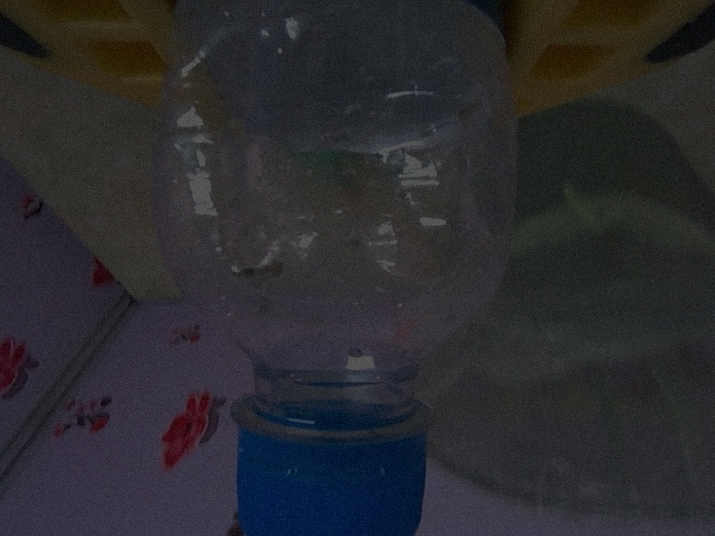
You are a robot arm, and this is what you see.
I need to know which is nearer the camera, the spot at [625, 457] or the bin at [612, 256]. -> the bin at [612, 256]
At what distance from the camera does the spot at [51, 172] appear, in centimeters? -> approximately 63.3 centimeters
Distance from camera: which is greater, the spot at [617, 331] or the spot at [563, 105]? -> the spot at [563, 105]
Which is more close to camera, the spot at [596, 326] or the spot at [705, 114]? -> the spot at [596, 326]
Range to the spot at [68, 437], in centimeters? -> approximately 69.1 centimeters
